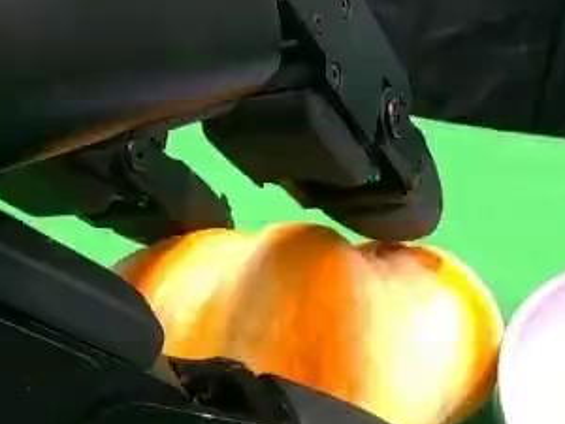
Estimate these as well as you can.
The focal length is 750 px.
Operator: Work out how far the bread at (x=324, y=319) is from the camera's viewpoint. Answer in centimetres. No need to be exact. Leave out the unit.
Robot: 13
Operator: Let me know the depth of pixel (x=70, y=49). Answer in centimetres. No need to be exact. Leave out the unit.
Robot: 7
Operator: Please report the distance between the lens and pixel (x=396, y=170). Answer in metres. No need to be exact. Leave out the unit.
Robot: 0.14
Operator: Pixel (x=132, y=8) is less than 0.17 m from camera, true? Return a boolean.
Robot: true
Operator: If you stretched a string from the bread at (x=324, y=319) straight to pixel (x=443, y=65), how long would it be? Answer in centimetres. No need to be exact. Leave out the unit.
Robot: 70
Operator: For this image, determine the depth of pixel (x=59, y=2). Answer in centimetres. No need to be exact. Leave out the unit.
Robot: 7
